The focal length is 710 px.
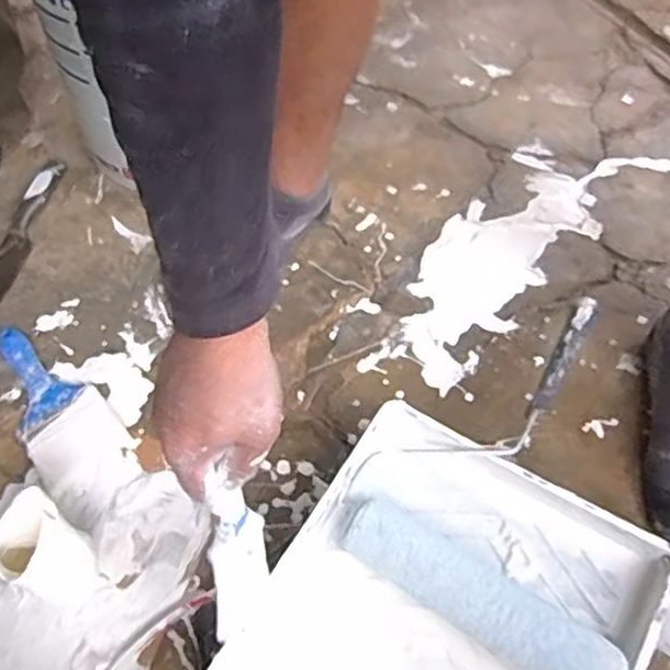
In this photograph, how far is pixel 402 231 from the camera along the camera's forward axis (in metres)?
0.94

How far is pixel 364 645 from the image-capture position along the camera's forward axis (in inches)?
23.68

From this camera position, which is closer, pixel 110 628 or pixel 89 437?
pixel 110 628

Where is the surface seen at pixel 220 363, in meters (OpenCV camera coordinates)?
(-0.067, 0.016, 0.406)

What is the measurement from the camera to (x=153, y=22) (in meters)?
0.32

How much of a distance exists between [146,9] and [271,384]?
211 mm

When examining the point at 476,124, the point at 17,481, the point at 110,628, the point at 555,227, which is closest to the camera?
the point at 110,628

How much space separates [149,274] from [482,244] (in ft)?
1.40

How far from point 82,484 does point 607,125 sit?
0.86 m

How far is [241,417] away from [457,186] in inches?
26.20

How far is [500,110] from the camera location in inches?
42.52

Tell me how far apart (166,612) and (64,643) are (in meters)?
0.10

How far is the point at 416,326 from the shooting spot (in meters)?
0.86

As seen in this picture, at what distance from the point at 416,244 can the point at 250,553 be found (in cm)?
52.5

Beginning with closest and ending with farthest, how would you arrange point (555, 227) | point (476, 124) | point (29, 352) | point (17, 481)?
point (17, 481), point (29, 352), point (555, 227), point (476, 124)

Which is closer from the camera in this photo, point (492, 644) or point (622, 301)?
point (492, 644)

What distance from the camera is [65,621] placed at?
2.101 feet

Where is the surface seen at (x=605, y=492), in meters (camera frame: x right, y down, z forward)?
(0.263, 0.156, 0.741)

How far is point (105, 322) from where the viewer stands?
2.789 ft

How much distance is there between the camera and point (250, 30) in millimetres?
344

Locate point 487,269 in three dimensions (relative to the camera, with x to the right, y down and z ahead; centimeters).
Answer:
(18.4, -8.1, 91.2)

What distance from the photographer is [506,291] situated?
890 mm

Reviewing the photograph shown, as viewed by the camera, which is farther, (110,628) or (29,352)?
(29,352)
